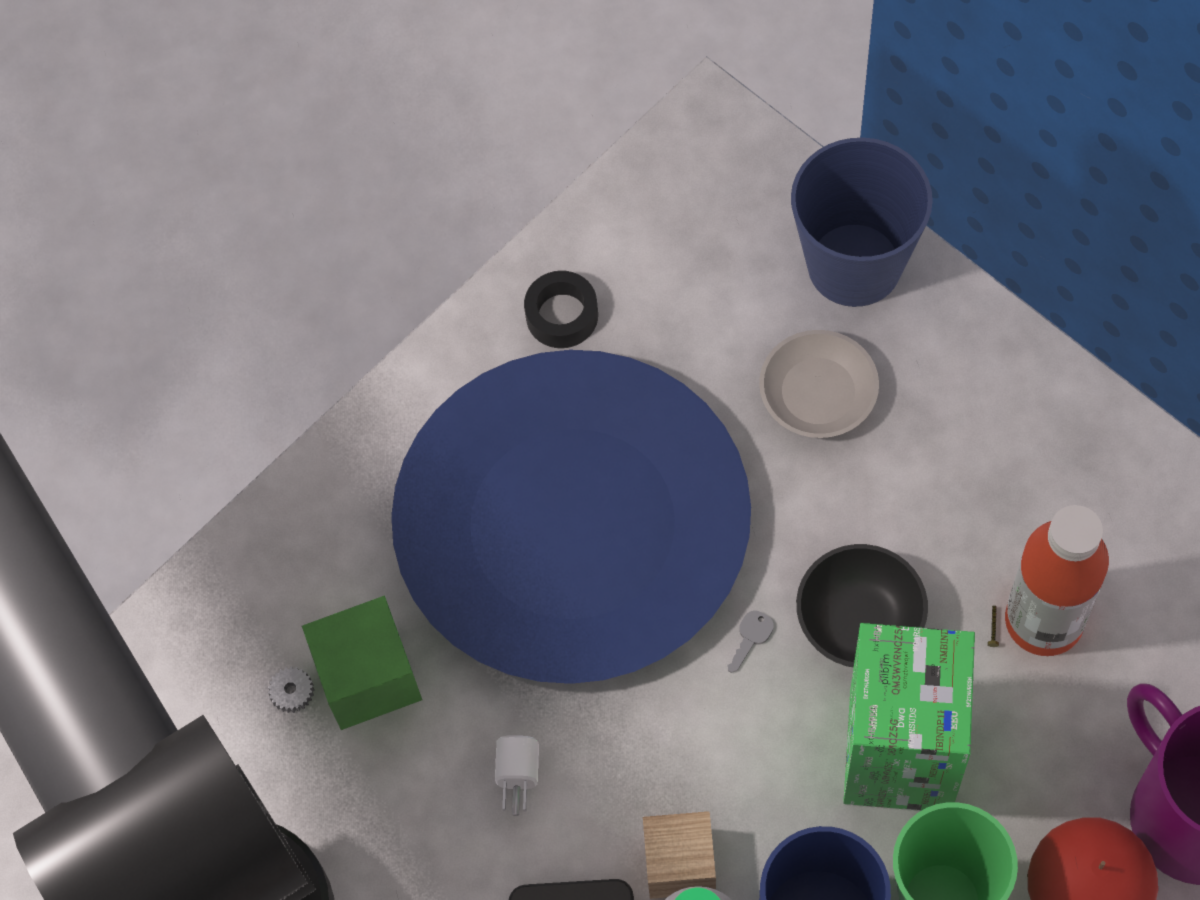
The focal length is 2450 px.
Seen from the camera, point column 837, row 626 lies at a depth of 1.6 metres.
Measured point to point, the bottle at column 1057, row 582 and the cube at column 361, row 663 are 0.4 metres apart.
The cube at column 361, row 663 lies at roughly 1.5 metres from the camera.
